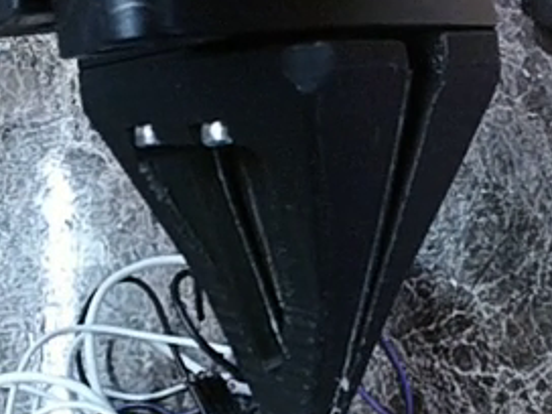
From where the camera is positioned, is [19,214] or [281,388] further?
[19,214]

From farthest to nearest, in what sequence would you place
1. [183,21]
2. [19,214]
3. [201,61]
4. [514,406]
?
[19,214], [514,406], [201,61], [183,21]

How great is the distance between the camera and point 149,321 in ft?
0.688

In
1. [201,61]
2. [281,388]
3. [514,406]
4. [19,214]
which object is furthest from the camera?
[19,214]

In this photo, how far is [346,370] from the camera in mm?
123

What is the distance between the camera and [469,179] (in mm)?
220

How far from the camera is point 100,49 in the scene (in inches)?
3.02

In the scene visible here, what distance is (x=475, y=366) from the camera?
0.638ft

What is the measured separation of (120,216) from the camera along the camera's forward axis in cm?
22.7

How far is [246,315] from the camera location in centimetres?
12.8

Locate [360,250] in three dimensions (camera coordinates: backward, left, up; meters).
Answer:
(-0.107, -0.013, -0.007)

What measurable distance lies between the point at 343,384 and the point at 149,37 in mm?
78

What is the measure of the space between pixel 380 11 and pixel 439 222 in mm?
132

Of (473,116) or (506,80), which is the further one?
(506,80)

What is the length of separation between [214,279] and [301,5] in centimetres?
6.1

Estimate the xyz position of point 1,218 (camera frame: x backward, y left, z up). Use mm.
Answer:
(-232, 97, -3)

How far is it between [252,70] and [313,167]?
0.050 feet

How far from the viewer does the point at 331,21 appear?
8.7 cm

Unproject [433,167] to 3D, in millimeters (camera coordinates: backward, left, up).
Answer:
(-112, -26, 7)

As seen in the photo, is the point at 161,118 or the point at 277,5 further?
the point at 161,118

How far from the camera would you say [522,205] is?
21.4 centimetres

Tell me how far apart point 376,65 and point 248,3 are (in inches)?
0.86
